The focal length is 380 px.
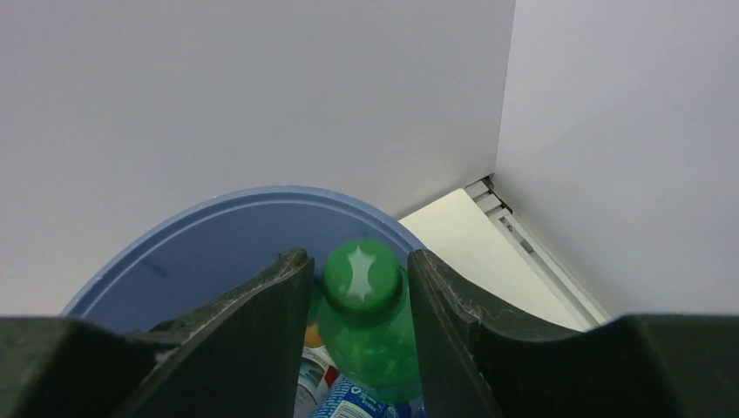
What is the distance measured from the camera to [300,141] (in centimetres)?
36.4

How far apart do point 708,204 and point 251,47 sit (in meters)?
0.355

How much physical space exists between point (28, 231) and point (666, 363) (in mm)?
409

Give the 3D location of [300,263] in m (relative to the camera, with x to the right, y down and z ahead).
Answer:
(-0.022, 0.018, 0.126)

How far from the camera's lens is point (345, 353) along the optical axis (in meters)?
0.137

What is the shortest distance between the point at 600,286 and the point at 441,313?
43.7 centimetres

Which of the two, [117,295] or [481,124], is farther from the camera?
[481,124]

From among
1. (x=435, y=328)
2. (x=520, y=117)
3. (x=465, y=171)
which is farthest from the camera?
(x=465, y=171)

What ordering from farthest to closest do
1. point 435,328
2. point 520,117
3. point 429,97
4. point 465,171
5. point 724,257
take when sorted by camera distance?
point 465,171
point 520,117
point 429,97
point 724,257
point 435,328

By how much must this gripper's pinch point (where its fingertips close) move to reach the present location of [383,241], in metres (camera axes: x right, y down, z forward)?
(0.013, 0.002, 0.077)

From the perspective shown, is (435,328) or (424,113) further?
(424,113)

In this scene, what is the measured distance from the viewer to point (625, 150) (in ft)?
1.048

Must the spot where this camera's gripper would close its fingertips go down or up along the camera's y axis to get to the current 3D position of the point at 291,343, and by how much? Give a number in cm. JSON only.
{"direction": "down", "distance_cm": 2.2}

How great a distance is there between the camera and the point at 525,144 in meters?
0.451

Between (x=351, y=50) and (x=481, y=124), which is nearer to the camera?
(x=351, y=50)

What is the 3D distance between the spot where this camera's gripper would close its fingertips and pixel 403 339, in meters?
0.036

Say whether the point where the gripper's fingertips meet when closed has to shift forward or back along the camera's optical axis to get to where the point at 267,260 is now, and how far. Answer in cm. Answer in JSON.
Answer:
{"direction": "forward", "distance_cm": 13.8}

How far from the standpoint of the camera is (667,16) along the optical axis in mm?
240

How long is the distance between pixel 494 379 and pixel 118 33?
28.7 centimetres

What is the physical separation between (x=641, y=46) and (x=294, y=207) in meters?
0.268

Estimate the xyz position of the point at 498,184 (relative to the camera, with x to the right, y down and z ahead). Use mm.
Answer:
(194, -36, 554)

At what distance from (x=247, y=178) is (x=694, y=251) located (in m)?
0.393

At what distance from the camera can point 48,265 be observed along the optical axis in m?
0.338

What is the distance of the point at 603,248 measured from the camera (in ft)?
1.332

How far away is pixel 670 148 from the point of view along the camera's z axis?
28.1 cm

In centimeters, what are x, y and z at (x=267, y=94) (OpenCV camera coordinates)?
(-8.2, -9.5, 31.4)

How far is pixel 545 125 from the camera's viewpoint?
1.320 ft
